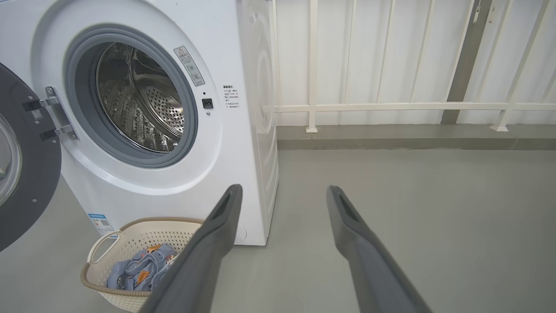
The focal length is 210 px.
- Tell me the distance from the viewpoint to pixel column 337, row 20. Give it in cm.
- around 113.3 cm
- Which is the closer of the two, pixel column 513, row 267 or pixel column 506, row 161?
- pixel column 513, row 267
- Need depth of pixel column 300, row 299 from the camera. Give it in cm.
- around 52.5 cm
- Please give distance of pixel column 458, row 111 from pixel column 300, row 299. Give it in cm.
- around 140.8 cm
- Estimate the camera's range to pixel column 458, row 111. Give it in cm.
- around 127.0 cm
- Which one is more distant from the lens: pixel column 269, row 128 or pixel column 286, row 191?
- pixel column 286, row 191
- Please compute the straight-line distance between pixel column 286, row 191 and pixel column 269, row 128. Give it in cm.
- around 32.3 cm
